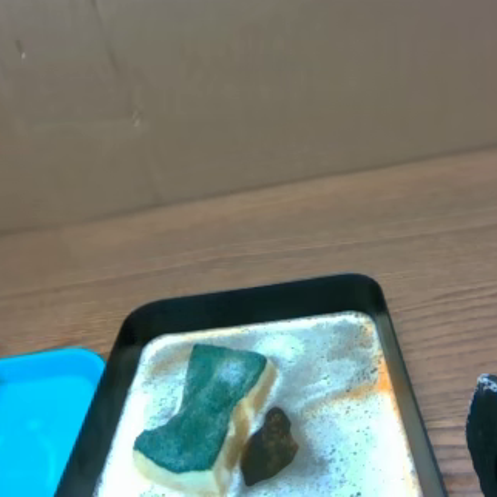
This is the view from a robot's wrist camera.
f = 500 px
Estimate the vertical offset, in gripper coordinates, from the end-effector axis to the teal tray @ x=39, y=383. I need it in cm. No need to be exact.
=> The up/down offset of the teal tray @ x=39, y=383 from the tool axis, in the gripper's own frame, is 21 centimeters down.
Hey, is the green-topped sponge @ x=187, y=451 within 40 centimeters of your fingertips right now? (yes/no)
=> Yes
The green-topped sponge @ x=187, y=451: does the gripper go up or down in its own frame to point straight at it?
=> To aim directly at the green-topped sponge @ x=187, y=451, the end effector must shift, in its own frame, down.
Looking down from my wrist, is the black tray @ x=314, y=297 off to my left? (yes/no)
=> No
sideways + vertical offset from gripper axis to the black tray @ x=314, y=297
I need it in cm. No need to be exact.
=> The in-plane displacement from the gripper axis to the black tray @ x=314, y=297 amounts to 6 centimeters to the right and 13 centimeters down.
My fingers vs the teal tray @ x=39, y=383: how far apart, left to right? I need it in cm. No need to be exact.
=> For the teal tray @ x=39, y=383: 15 centimeters to the left.
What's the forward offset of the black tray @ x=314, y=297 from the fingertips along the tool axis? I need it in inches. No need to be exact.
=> Roughly 9 inches ahead of the tips.
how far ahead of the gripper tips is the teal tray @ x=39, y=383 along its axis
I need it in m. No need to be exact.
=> 0.23 meters along the approach axis.
